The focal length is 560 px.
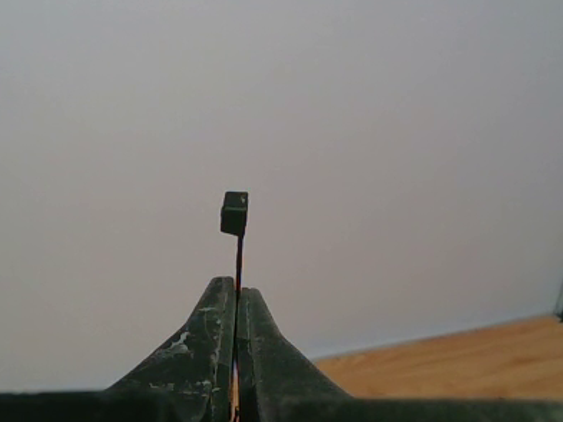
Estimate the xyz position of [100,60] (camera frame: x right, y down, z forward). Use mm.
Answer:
(-182, -151, 554)

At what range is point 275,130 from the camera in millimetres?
661

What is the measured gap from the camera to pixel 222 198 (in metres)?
0.66

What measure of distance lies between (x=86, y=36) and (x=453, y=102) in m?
0.47

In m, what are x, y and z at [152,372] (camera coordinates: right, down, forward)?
(-0.020, 0.025, 0.085)

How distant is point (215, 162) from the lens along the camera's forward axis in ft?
2.11

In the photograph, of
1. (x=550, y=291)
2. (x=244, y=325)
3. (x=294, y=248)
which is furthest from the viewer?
(x=550, y=291)

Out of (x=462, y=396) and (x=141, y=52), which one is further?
(x=462, y=396)

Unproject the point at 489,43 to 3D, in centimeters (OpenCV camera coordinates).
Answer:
(26.6, -21.5, 74.6)

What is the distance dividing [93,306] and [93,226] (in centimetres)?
10.1

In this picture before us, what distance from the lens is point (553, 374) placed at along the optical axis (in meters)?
0.80

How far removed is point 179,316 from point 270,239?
5.87 inches

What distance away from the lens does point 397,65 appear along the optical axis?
2.294 ft

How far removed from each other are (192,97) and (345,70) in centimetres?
18.9

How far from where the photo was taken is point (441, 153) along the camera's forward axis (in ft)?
2.54

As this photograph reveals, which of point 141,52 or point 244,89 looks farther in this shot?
point 244,89

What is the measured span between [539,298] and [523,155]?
0.27 m

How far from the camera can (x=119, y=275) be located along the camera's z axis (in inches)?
25.18

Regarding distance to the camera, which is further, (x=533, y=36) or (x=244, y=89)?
(x=533, y=36)

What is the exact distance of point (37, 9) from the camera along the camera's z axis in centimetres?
51.5

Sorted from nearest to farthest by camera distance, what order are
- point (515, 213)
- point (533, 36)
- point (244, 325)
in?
point (244, 325) → point (533, 36) → point (515, 213)

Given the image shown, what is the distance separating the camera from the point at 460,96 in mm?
756

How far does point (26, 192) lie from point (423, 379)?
554mm
